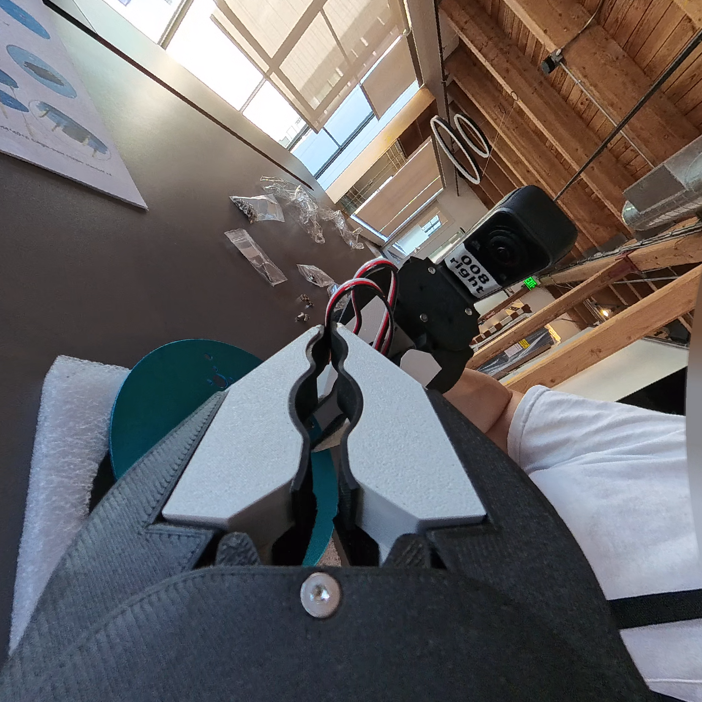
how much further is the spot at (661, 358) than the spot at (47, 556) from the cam around 453 centimetres
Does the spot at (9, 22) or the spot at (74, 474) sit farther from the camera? the spot at (9, 22)
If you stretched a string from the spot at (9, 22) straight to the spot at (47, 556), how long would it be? around 38 centimetres
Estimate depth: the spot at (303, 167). around 96 centimetres
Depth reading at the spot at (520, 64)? around 428 centimetres
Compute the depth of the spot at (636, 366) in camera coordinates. around 477 centimetres
